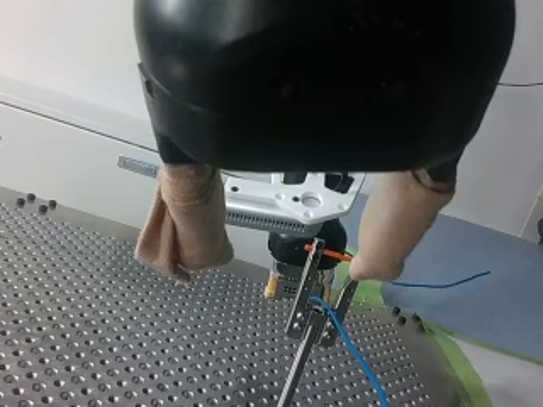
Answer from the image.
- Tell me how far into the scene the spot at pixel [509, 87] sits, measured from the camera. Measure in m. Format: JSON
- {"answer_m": 1.28}
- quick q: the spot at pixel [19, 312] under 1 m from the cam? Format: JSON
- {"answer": true}
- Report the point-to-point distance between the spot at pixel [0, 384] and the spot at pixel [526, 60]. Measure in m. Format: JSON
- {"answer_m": 1.30}
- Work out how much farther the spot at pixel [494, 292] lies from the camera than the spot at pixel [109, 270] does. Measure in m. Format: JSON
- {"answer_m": 0.36}
